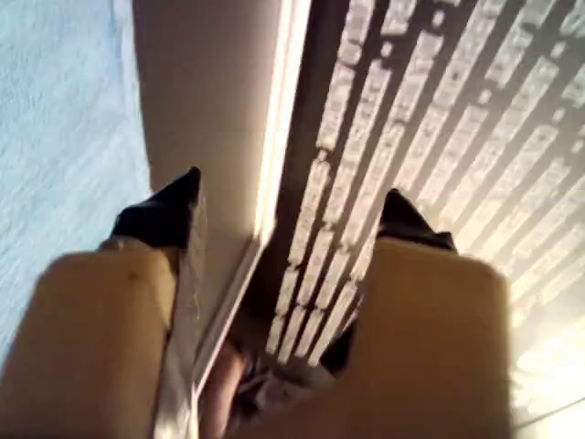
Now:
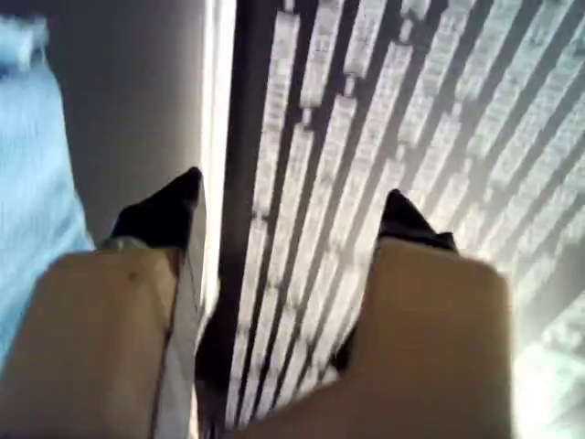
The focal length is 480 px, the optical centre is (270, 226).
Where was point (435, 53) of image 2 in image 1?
out of view
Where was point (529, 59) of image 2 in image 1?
out of view
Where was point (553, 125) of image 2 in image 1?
out of view
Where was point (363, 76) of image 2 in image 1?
[454, 12]
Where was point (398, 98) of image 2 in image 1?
[490, 39]
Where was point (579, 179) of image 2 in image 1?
out of view
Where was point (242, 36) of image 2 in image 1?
out of view
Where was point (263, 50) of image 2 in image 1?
out of view
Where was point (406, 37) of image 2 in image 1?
out of view
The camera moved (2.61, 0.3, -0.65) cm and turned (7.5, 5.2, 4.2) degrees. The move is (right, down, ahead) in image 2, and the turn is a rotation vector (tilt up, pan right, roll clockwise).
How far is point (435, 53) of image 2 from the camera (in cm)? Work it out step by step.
Same point in image 1: out of view, so can't triangulate
Estimated depth ≈ 52.5 cm
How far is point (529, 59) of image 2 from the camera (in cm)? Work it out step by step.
Same point in image 1: out of view, so can't triangulate
Estimated depth ≈ 50.7 cm
